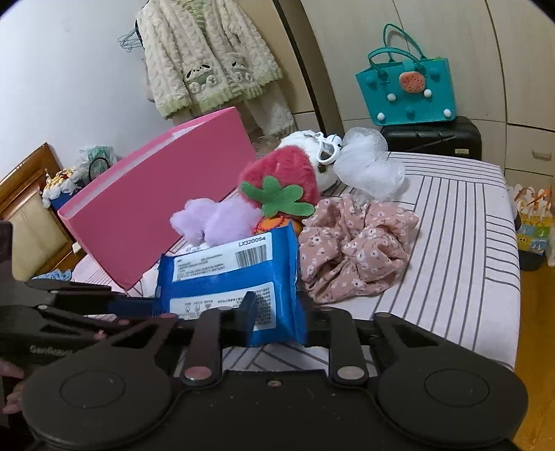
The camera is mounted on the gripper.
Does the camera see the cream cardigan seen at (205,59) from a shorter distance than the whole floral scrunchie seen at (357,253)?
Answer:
No.
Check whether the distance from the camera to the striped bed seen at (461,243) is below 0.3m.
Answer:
Yes.
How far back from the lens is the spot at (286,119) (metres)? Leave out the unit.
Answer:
1.191
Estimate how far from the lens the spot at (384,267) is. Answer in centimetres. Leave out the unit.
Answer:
14.1
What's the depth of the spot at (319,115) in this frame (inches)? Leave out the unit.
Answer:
31.0
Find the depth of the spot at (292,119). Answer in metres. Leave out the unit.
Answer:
1.217
